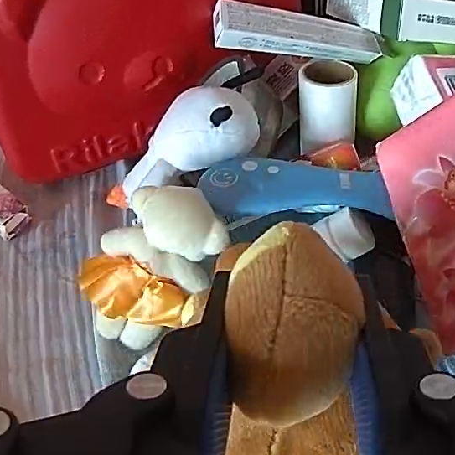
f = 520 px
Judging sizes from this photo as if everything were the same distance away, would you underestimate or overestimate the size of the brown plush bear relative to the white roll?
A) underestimate
B) overestimate
B) overestimate
Towing the blue paddle and the brown plush bear away from the lens together, is the blue paddle the trailing one?
A) yes
B) no
B) no
